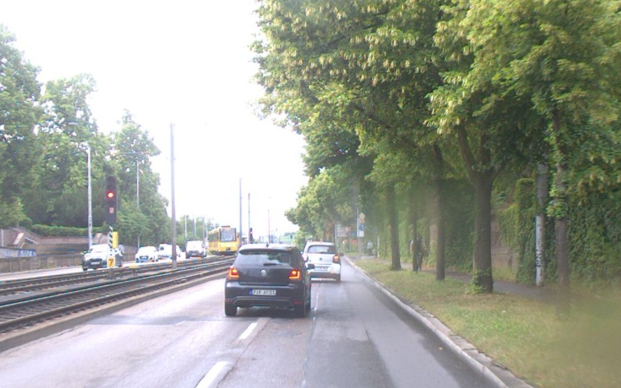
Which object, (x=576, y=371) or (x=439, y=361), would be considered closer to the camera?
(x=576, y=371)

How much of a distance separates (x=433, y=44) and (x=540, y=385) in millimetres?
11829

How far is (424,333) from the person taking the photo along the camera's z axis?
1616 cm

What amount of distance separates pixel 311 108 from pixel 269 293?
37.3ft

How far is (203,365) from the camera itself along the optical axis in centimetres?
1180

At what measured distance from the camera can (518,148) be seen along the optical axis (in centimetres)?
2251

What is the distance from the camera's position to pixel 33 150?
66328mm

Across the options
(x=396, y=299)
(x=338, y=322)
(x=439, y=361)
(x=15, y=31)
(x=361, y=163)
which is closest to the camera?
(x=439, y=361)

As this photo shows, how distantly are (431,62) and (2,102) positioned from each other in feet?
159

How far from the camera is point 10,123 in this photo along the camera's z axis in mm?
63943

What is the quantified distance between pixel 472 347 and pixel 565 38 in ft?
16.5

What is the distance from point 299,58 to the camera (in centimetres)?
2068

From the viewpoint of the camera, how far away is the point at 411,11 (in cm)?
2077

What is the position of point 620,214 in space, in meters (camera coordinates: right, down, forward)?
(7.28, 0.45, 23.04)

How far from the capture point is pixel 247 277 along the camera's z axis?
63.1 feet

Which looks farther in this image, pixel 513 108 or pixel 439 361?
pixel 513 108

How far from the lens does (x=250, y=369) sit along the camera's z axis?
1145 cm

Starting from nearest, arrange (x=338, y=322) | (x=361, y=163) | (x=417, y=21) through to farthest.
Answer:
(x=338, y=322) → (x=417, y=21) → (x=361, y=163)

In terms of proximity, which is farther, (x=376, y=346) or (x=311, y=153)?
(x=311, y=153)

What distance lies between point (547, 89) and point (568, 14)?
1192 millimetres

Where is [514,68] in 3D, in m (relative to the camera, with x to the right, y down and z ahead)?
(3.36, -1.97, 16.25)

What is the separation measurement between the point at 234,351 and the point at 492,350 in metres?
3.45

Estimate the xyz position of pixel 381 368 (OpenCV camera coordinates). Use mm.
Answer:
(837, 1964, 11610)
